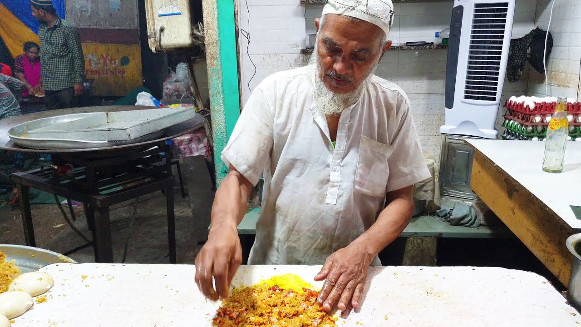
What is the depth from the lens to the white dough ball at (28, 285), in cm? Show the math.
Opposite edges: (14, 278), (51, 287)
True size across the view: about 13.6 cm
Apparent size = sqrt((51 - 14)^2 + (287 - 278)^2) = 38 px
Focal length: about 390 px
Depth = focal length * true size / apparent size = 390 * 13.6 / 38 = 139.6 cm
